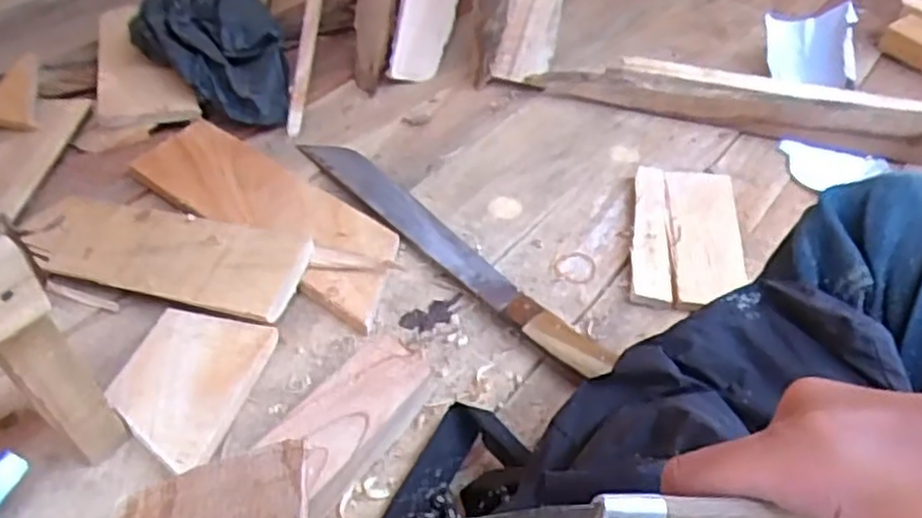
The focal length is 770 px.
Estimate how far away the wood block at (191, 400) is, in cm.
56.0
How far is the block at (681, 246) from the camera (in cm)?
71.0
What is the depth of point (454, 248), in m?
0.667
